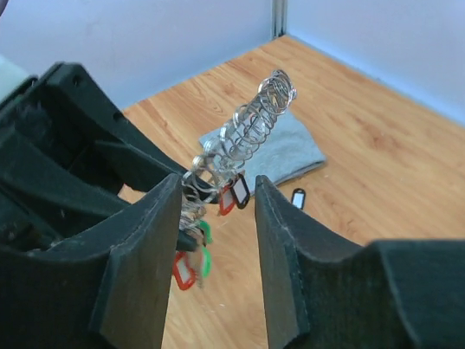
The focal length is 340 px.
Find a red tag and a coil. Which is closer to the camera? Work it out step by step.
Red tag: pixel (185, 275), depth ≈ 20.7 cm
Coil: pixel (226, 153), depth ≈ 17.8 cm
Depths: 17.8 < 20.7
Answer: coil
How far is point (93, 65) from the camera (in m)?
0.73
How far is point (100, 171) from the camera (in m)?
0.23
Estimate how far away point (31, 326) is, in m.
0.04
